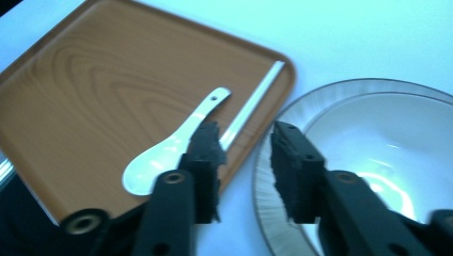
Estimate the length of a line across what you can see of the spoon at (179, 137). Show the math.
Real size ≈ 13.6 cm
Edges: (127, 190), (228, 89)
Size in pixels = √((228 - 127)² + (190 - 89)²) = 143 px
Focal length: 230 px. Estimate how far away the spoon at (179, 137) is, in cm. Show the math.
Depth = focal length × real size / size in pixels = 230 × 13.6 / 143 = 21.9 cm
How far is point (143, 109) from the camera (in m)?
0.26
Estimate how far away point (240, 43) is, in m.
0.27
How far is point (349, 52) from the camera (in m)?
0.25
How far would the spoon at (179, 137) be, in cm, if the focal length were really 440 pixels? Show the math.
Depth = focal length × real size / size in pixels = 440 × 13.6 / 143 = 41.8 cm
